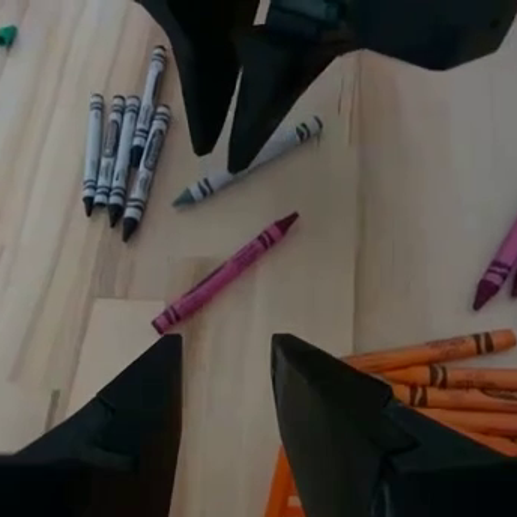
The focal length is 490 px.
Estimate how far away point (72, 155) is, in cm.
31.0
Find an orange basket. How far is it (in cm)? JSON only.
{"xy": [286, 502], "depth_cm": 19.8}
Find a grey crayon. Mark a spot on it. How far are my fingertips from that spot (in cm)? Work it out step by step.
Where the fingertips would meet: at (235, 360), depth ≈ 11.0 cm
Grey crayon: at (289, 137), depth ≈ 26.6 cm
Forward = object depth − fingertip depth = 26.6 − 11.0 = 15.6 cm
Right of the fingertips ≈ 4.4 cm
Down from the fingertips ≈ -9.5 cm
Distance = √(forward² + right² + down²) = √(15.6² + 4.4² + (-9.5)²) = 18.8 cm
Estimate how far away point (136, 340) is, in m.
0.248
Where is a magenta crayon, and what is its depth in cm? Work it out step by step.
Location: (253, 250)
Opposite edges: (157, 328), (298, 216)
Apparent size = √((298 − 157)² + (328 − 216)²) = 180 px
Actual size ≈ 9.0 cm
Depth = focal length × actual size ÷ apparent size = 490 × 9.0 ÷ 180 = 24.5 cm
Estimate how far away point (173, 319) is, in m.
0.241
